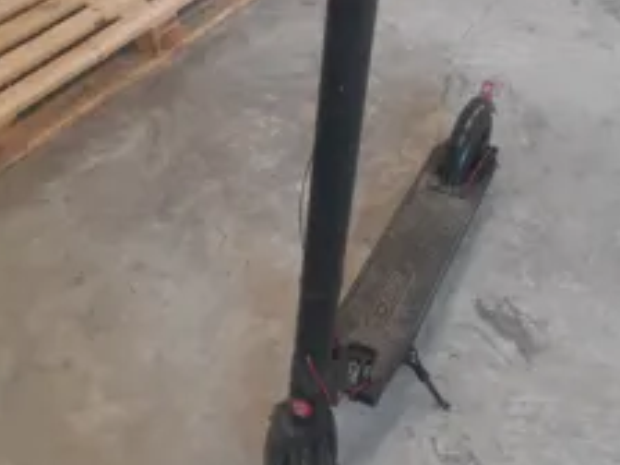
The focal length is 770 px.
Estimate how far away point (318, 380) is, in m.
1.03
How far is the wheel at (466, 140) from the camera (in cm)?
174.6
